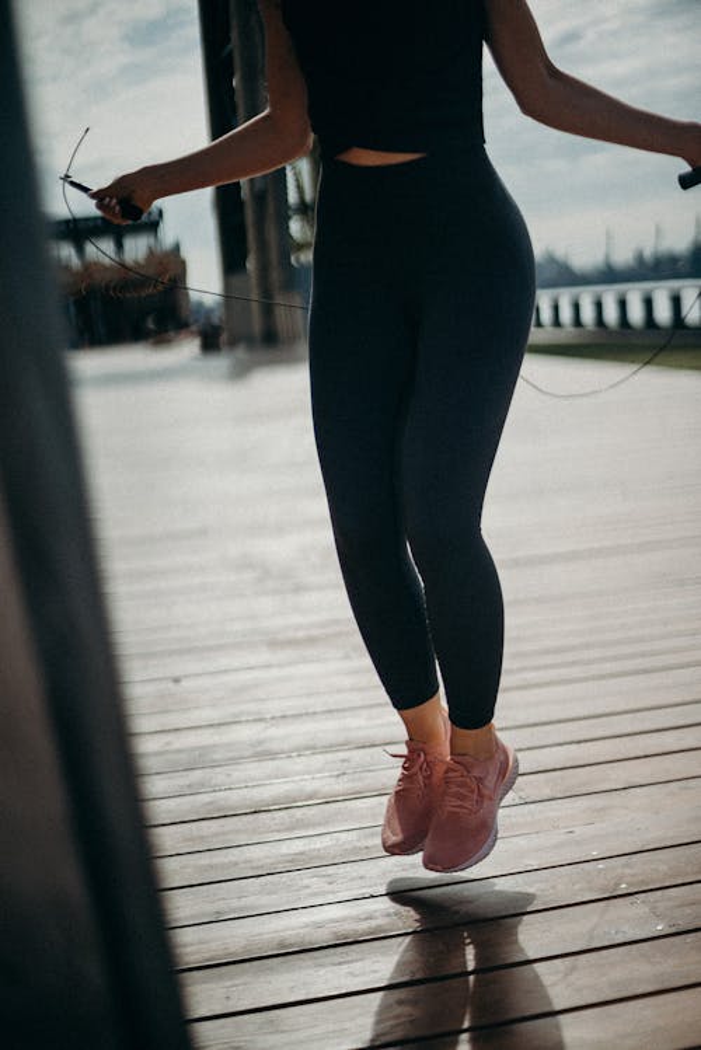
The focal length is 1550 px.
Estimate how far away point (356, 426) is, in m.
2.372
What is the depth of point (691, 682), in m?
3.329
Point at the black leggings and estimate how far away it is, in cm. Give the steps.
Location: (418, 407)
Edge pixels: (414, 163), (422, 701)
Size in pixels = sqrt((422 - 414)^2 + (701 - 163)^2) = 538 px
Physical size ≈ 82.0 cm
Distance = focal length * physical size / size in pixels = 1550 * 82.0 / 538 = 236.2 cm
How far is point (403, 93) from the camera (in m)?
2.280
